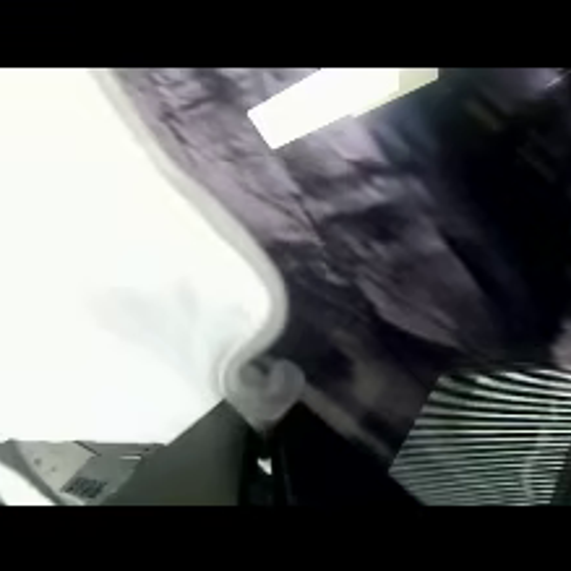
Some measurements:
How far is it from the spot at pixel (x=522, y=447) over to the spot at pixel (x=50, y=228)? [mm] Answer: 155 mm
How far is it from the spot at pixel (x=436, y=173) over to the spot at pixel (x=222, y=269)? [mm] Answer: 74 mm
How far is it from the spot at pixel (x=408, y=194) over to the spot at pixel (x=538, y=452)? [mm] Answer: 78 mm
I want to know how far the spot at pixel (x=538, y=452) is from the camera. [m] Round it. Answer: 0.15 m
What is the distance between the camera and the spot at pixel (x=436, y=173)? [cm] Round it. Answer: 12 cm
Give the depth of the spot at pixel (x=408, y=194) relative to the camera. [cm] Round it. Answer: 13 cm
